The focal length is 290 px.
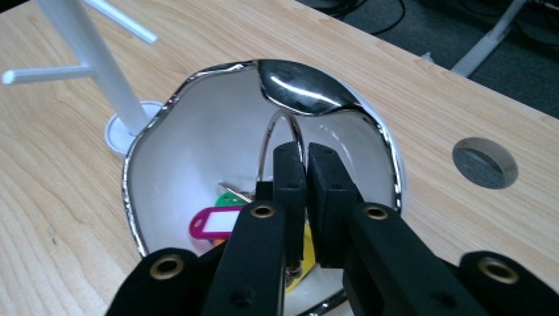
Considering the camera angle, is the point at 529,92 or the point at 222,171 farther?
the point at 529,92

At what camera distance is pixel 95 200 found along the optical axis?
225 mm

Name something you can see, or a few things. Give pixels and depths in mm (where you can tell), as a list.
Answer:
- thin wire key ring [280, 121]
- white post [99, 65]: 180 mm
- pink key tag [215, 221]

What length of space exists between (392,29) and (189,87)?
1.421 metres

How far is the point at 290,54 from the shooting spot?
12.14 inches

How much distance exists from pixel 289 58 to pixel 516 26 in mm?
1545

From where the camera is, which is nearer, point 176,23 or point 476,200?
point 476,200

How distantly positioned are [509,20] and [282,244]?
60.25 inches

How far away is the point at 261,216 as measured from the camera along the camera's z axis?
0.233 ft

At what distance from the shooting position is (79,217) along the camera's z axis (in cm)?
21.8

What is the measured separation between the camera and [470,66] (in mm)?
1142

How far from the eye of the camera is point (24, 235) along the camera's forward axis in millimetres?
213

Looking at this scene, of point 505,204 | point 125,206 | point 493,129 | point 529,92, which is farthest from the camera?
point 529,92

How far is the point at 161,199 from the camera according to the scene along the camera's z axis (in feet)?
0.514

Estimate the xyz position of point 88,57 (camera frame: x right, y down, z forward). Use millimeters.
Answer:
(-116, -62, 174)

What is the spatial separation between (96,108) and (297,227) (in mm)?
275

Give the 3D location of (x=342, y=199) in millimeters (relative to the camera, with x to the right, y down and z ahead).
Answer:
(17, 11, 78)

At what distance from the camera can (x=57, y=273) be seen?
0.647 feet
